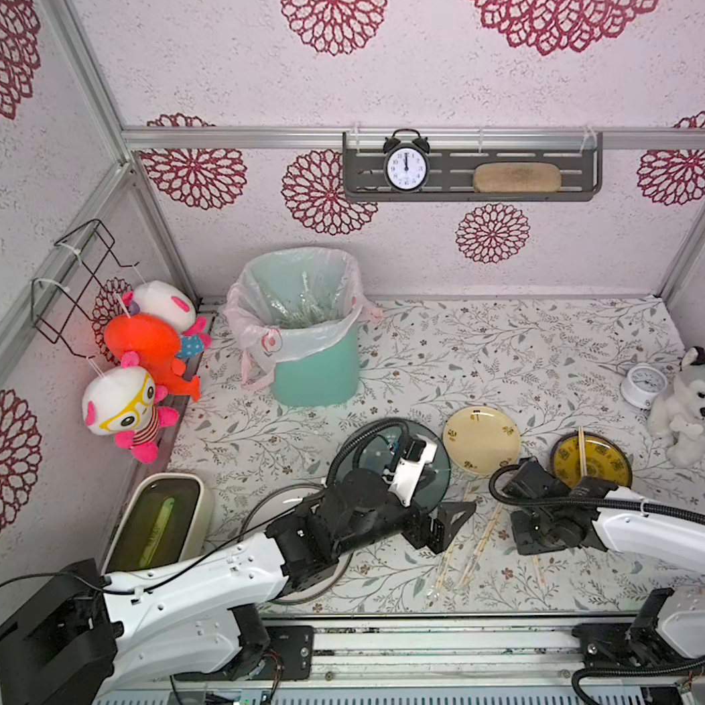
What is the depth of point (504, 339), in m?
1.164
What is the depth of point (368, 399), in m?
1.052
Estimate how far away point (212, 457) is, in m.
0.967
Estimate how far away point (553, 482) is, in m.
0.694
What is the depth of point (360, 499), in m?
0.579
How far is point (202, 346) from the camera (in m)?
1.081
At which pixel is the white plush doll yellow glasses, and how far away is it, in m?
(123, 403), 0.805 m
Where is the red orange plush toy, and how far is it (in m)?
(139, 333), 0.908 m
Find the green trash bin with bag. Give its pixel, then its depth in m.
(293, 321), 1.015 m
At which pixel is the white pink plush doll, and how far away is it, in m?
(196, 338), 1.064 m
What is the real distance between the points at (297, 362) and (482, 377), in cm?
42.7
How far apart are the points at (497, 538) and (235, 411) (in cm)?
57.7
